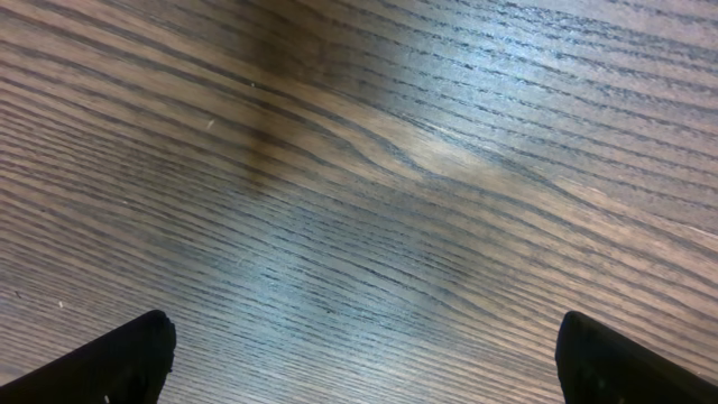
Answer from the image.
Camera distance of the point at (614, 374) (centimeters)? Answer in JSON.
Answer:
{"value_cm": 6.8}
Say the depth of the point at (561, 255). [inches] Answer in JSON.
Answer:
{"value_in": 5.3}
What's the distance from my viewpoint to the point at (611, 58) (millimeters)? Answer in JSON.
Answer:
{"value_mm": 111}
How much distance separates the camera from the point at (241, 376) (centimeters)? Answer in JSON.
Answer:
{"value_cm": 16.0}
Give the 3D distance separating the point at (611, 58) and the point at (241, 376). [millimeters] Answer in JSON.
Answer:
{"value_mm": 185}
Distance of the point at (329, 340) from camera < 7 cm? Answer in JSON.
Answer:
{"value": false}
